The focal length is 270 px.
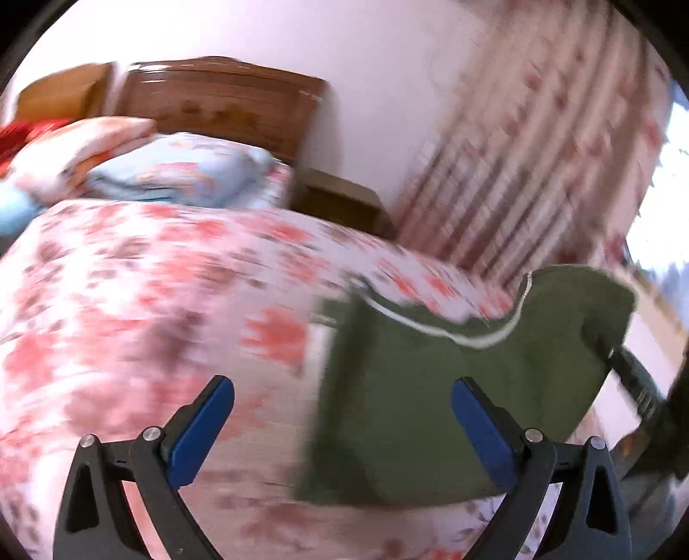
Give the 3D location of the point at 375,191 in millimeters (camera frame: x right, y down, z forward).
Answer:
(237, -751, 1730)

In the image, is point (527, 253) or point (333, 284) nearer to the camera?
point (333, 284)

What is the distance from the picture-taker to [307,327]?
0.28 meters

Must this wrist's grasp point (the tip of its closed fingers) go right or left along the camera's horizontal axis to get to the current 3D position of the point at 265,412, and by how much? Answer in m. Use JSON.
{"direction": "left", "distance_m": 0.061}

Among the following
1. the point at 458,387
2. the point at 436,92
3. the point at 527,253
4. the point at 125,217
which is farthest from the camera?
the point at 436,92

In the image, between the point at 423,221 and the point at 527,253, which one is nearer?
the point at 527,253

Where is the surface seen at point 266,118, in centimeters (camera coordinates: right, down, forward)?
(-44.8, -108.8, 127.6)

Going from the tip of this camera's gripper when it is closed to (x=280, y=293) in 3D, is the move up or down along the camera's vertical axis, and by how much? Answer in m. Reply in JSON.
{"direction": "up", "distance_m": 0.042}

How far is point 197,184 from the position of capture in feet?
2.08

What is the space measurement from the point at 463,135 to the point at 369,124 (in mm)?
639

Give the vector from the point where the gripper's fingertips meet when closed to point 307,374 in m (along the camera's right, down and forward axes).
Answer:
(-0.031, 0.035, 0.108)

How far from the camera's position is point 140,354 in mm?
178

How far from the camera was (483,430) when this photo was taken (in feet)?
0.25

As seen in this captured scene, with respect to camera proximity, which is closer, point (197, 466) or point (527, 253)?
point (197, 466)

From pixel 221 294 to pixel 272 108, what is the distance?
1526 millimetres

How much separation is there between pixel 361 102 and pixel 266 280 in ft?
5.23

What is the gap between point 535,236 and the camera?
1.961 ft

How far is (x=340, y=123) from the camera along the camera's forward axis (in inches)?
55.94

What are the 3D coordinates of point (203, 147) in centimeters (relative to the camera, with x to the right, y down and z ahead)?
(-55.2, -60.4, 82.6)

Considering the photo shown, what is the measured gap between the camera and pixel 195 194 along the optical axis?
2.057ft

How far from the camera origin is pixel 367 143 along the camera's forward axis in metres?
1.51

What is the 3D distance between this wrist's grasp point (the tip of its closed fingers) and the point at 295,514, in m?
0.12

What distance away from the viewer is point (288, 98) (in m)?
1.23

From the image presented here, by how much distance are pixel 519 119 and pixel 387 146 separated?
0.97 meters

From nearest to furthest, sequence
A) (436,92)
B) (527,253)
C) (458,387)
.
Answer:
(458,387) → (527,253) → (436,92)

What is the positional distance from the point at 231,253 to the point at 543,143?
3.257ft

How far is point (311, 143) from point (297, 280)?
1533 millimetres
